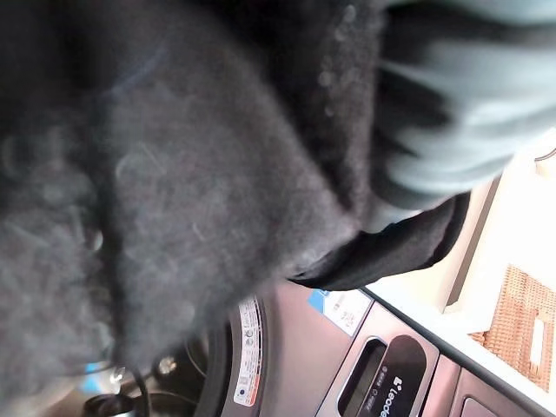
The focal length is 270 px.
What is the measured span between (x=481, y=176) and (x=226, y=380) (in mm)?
307

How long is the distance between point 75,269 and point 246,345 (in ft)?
0.80

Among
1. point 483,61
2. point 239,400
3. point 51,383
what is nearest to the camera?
point 483,61

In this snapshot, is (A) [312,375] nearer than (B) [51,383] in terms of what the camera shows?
No

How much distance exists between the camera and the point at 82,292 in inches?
3.45

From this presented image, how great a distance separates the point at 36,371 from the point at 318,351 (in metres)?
0.27

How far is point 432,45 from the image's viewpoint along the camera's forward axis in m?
0.07

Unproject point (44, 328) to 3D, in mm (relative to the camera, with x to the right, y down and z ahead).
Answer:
(-73, 32, 83)

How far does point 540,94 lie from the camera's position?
70 mm

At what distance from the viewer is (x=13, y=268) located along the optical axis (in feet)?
0.25

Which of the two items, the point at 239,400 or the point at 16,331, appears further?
the point at 239,400

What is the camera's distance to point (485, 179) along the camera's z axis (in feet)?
0.26

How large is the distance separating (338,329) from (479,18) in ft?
1.01

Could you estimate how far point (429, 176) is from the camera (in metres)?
0.07

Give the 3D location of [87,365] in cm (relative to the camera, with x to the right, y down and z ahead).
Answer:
(-6.1, 4.4, 8.5)

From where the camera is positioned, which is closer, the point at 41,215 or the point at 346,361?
the point at 41,215

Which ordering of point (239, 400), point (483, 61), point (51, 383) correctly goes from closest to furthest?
point (483, 61), point (51, 383), point (239, 400)

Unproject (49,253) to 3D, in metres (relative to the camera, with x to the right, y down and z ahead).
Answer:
(-0.070, 0.009, 0.082)

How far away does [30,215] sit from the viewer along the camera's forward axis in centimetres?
7.9

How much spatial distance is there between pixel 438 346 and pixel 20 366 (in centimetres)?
36.4

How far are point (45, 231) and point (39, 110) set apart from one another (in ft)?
0.11

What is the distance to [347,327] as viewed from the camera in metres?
0.32

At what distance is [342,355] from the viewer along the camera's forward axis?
12.06 inches
